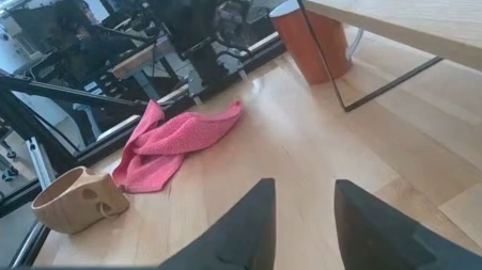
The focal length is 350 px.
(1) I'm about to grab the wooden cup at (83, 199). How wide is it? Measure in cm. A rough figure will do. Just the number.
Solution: 12
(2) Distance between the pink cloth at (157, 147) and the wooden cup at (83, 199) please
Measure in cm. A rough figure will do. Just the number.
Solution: 12
